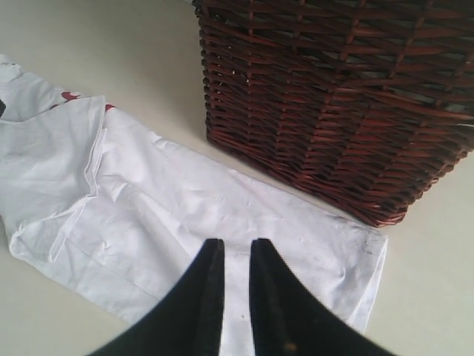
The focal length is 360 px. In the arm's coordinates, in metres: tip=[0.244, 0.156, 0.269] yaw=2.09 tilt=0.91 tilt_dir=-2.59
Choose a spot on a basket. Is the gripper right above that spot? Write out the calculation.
Basket: pixel (341, 96)
Going straight down, the gripper lands at: (242, 350)
Offset right in the image ≈ 0.088 m
Offset up in the image ≈ 0.184 m
Image right, in the arm's axes = (cos(yaw), sin(yaw)) = (cos(2.09), sin(2.09)) = (-0.496, 0.868)
Image up, in the arm's axes = (-sin(yaw), cos(yaw)) = (-0.868, -0.496)
Move = offset right * image right + offset up * image up = 0.088 * (-0.496, 0.868) + 0.184 * (-0.868, -0.496) = (-0.203, -0.015) m
Goal = tip + move = (0.244, 0.156) + (-0.203, -0.015) = (0.041, 0.141) m
Length of the move = sqrt((-0.203)^2 + (-0.015)^2) = 0.204 m
Lined up (within 0.02 m)? 0.204 >= 0.02, so no
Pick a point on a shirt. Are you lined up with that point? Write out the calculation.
Shirt: pixel (148, 193)
Going straight down, the gripper lands at: (242, 350)
Offset right in the image ≈ -0.119 m
Offset up in the image ≈ 0.179 m
Image right, in the arm's axes = (cos(yaw), sin(yaw)) = (cos(2.09), sin(2.09)) = (-0.496, 0.868)
Image up, in the arm's axes = (-sin(yaw), cos(yaw)) = (-0.868, -0.496)
Move = offset right * image right + offset up * image up = -0.119 * (-0.496, 0.868) + 0.179 * (-0.868, -0.496) = (-0.096, -0.192) m
Goal = tip + move = (0.244, 0.156) + (-0.096, -0.192) = (0.148, -0.036) m
Length of the move = sqrt((-0.096)^2 + (-0.192)^2) = 0.215 m
Lined up (within 0.02 m)? 0.215 >= 0.02, so no
